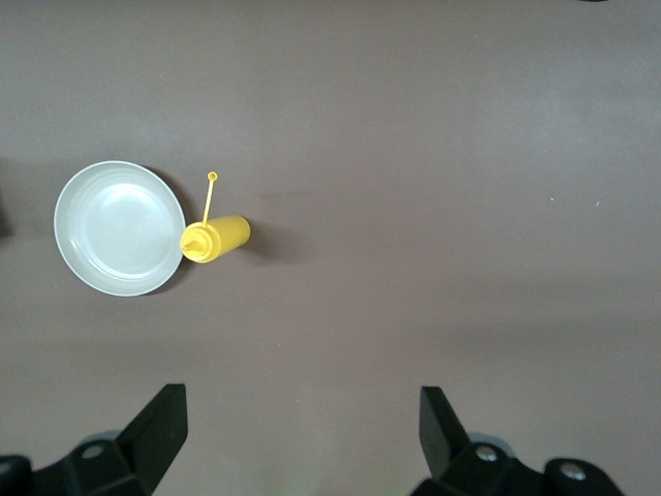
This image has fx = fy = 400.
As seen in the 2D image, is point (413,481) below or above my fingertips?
Below
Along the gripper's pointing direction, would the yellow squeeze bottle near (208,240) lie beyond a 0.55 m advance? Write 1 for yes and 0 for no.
0
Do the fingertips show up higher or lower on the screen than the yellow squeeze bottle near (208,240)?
Lower
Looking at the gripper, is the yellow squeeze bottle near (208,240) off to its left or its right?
Left
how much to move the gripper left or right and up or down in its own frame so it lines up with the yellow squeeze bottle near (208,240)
0.129 m to the left and 0.036 m up
